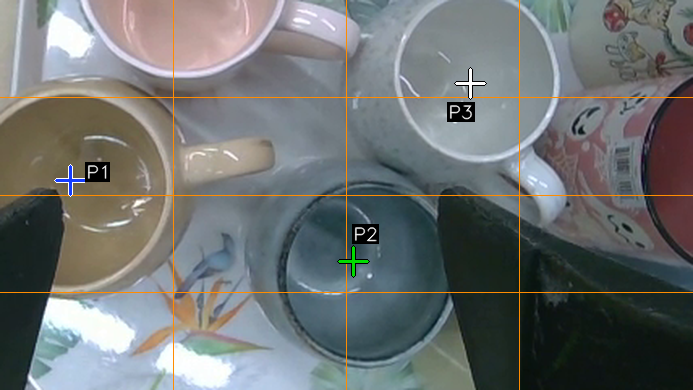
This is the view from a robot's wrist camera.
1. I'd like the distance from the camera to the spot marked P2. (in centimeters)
Relative to the camera, the spot marked P2 sits at a depth of 35.1 centimeters.
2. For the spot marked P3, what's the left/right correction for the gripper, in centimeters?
The arm's lateral step to align the jaws with the spot marked P3 is 12.4 centimeters right.
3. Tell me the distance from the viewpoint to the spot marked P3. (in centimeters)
The spot marked P3 lies at roughly 36.1 centimeters from the camera.
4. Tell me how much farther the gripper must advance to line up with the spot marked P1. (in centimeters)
Along the tool axis, the spot marked P1 sits beyond the tool tip by 10.6 centimeters.
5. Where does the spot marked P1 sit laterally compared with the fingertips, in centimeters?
The left/right displacement of the spot marked P1 relative to the tool tip is 9.4 centimeters left.
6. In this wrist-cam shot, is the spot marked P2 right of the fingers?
Yes
